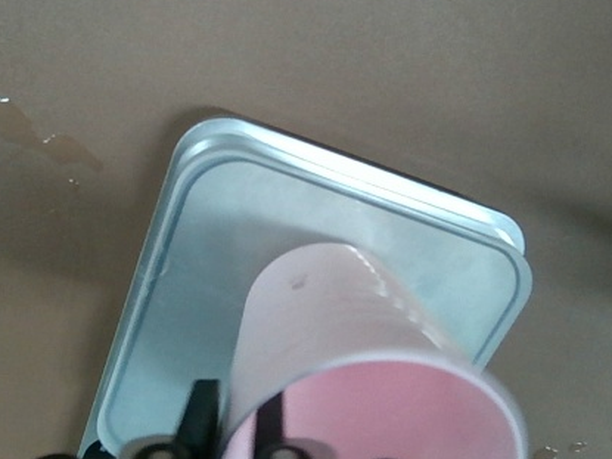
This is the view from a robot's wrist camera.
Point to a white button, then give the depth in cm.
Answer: not in this picture
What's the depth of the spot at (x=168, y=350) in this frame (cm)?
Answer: 21.7 cm
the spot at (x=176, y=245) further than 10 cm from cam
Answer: yes
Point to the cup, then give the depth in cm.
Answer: (x=388, y=405), 19.4 cm
